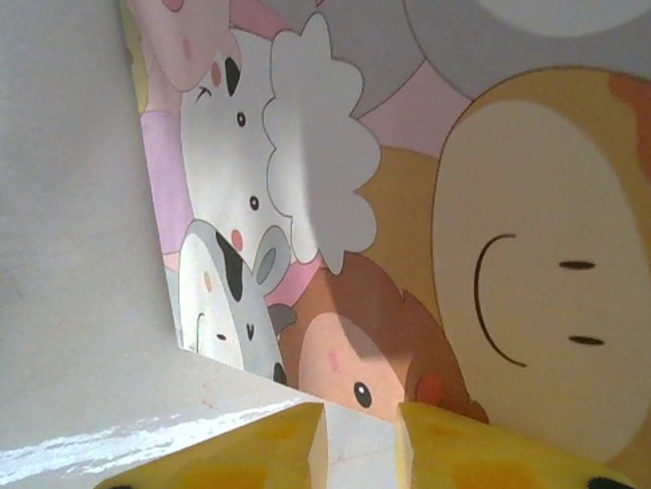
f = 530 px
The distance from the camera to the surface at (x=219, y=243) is 14 centimetres.
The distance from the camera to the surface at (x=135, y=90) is 16 centimetres.
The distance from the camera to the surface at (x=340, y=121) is 9 centimetres.
